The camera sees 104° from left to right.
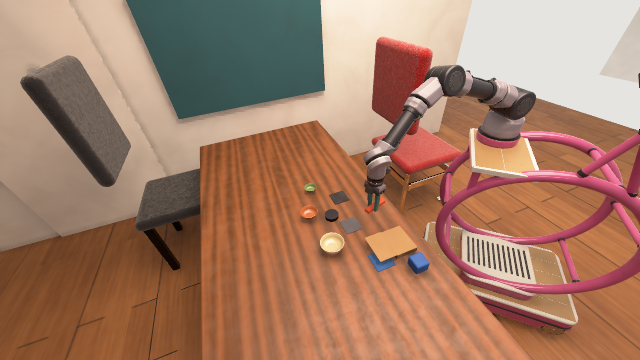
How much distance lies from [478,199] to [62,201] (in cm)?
363.0

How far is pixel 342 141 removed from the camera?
9.343ft

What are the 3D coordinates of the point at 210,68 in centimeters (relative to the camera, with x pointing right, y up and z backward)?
(-84.7, 86.2, -193.7)

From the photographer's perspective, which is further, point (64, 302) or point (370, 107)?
point (370, 107)

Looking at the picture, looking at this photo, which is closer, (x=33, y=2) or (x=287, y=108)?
(x=33, y=2)

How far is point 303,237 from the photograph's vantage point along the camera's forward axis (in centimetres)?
115.6

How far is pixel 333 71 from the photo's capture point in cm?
234.6

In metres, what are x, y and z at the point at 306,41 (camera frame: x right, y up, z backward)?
(-0.112, 1.148, -2.076)

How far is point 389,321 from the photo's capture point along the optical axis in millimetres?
853

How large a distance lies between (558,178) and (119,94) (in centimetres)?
261.2

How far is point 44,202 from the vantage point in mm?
2059

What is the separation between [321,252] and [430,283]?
0.441 m

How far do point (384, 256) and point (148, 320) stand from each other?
1641 millimetres

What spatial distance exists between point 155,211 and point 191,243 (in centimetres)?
57.5

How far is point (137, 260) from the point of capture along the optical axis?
79.57 inches

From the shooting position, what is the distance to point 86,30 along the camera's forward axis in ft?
5.264

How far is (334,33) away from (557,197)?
2.475m

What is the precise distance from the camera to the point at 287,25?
196.1 cm

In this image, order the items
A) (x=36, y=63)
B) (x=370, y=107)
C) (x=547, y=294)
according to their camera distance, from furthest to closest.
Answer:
(x=370, y=107)
(x=36, y=63)
(x=547, y=294)

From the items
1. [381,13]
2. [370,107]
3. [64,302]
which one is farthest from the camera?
[370,107]

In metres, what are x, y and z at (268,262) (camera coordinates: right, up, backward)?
(-0.219, -0.350, -1.064)

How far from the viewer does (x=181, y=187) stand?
183.5 centimetres

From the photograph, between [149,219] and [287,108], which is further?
[287,108]
